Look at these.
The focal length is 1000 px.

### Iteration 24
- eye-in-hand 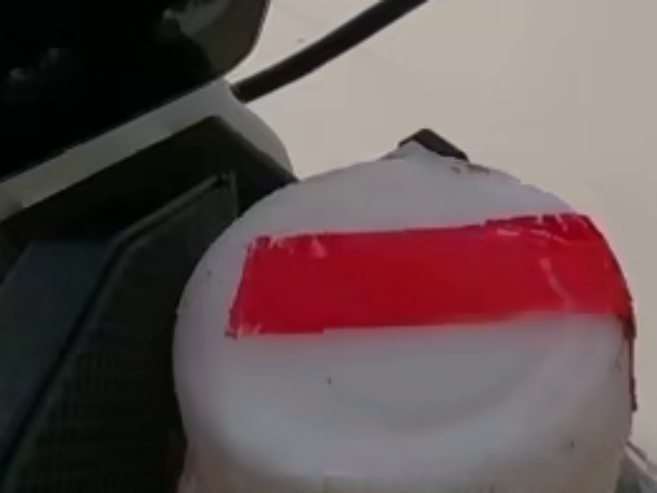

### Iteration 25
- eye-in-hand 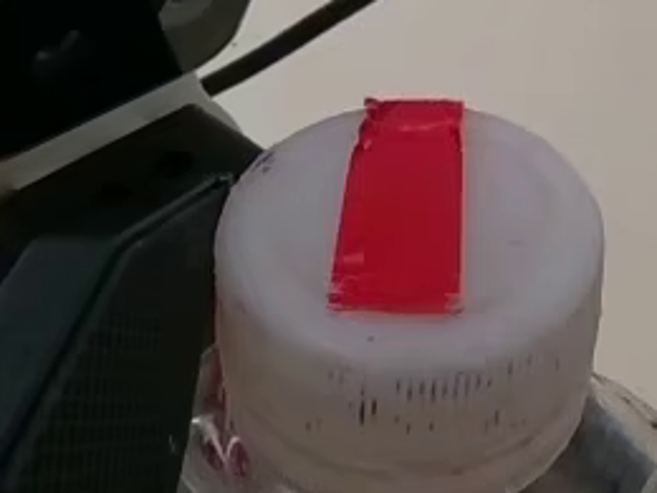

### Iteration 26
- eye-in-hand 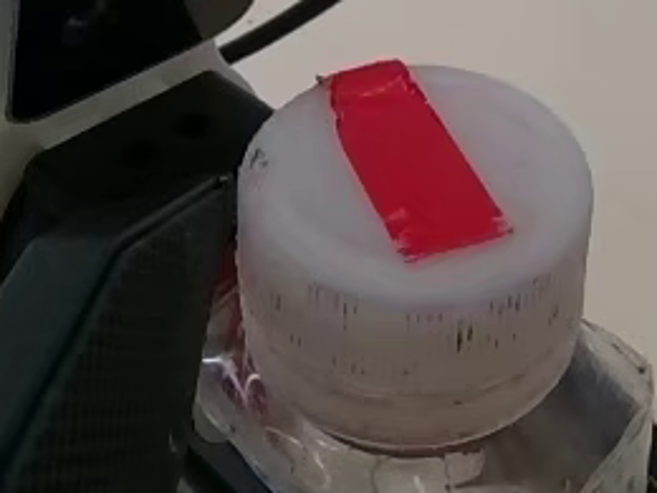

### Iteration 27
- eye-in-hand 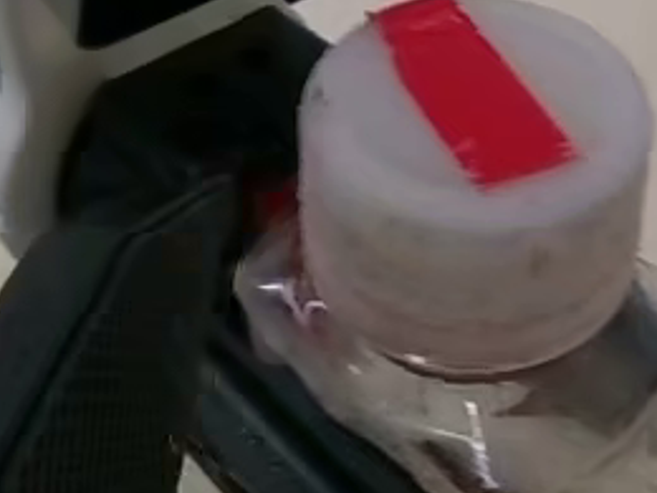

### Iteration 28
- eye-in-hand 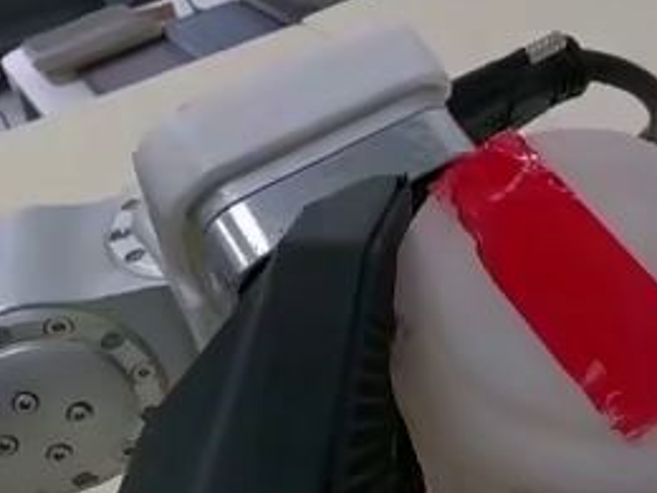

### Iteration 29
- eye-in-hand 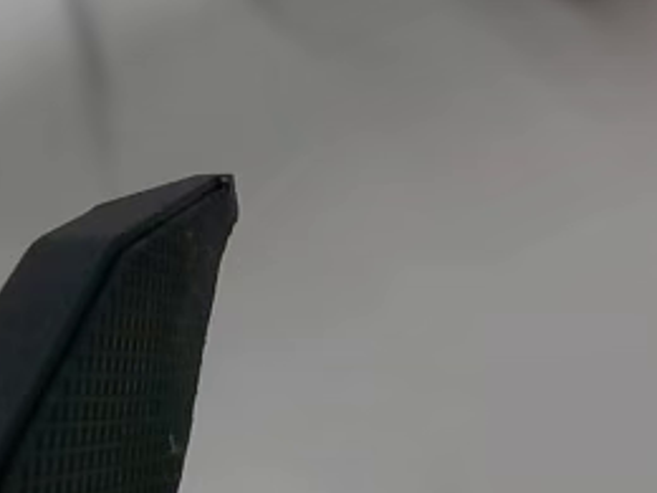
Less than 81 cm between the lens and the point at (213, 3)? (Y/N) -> Y
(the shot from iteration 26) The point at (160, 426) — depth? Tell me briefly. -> 8.6 cm or so.
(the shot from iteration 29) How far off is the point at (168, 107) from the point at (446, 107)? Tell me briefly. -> 8.6 cm or so.
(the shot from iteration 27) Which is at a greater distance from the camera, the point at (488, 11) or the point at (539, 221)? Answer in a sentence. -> The point at (488, 11) is the more distant one.
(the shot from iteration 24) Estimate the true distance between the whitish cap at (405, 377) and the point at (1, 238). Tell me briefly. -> About 7.8 cm.
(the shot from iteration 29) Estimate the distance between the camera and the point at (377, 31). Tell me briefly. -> Maybe 31.9 cm.
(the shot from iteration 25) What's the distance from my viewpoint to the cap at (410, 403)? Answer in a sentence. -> The camera is 9.3 cm from the cap at (410, 403).
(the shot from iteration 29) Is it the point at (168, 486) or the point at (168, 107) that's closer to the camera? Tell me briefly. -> Should be the point at (168, 486).
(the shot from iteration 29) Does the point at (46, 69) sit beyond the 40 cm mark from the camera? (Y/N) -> N
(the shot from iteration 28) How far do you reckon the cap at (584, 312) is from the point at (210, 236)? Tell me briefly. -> Somewhere around 7.6 cm.
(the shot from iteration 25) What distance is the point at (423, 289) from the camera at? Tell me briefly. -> About 9.5 cm from the camera.
